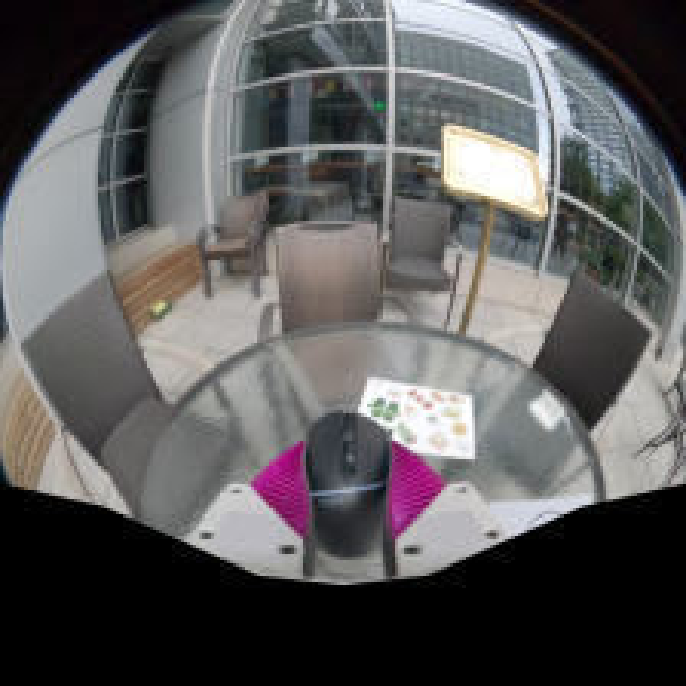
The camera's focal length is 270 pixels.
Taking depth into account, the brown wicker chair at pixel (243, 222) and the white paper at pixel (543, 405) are 2931 millimeters apart.
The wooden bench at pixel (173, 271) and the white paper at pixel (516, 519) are 3159 millimeters apart.
